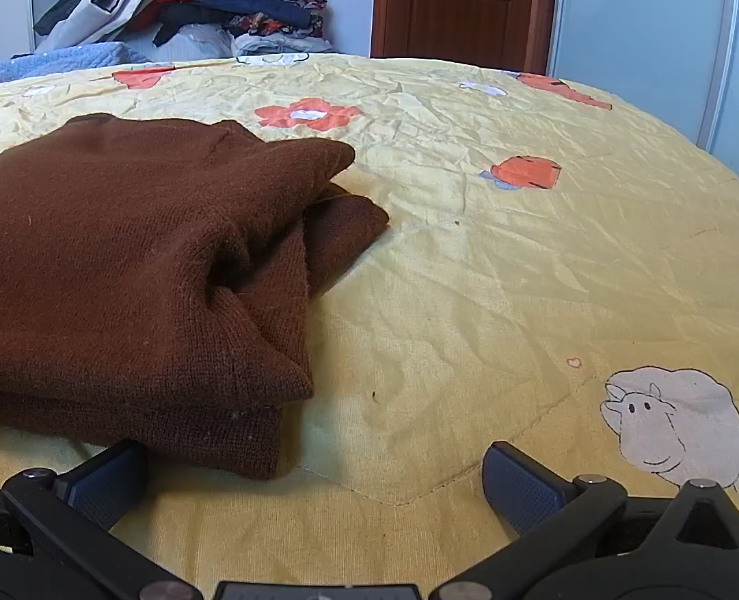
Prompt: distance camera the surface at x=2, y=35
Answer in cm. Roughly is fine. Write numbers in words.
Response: One hundred ninety-three centimetres.

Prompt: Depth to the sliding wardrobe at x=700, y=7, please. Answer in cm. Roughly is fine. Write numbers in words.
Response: Seventy-two centimetres.

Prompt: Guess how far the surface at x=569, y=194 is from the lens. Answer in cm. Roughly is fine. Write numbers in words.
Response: Thirty-three centimetres.

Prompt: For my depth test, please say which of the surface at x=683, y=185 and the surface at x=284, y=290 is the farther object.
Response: The surface at x=683, y=185.

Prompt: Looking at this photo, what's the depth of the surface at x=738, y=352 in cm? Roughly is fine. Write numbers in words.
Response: Twenty centimetres.

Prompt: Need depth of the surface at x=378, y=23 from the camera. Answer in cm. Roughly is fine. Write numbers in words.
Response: Two hundred twenty-six centimetres.

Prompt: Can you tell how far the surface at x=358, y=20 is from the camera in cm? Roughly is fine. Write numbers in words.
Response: Two hundred twenty-five centimetres.

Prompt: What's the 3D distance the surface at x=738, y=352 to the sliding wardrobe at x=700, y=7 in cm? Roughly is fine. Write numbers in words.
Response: Ninety-three centimetres.

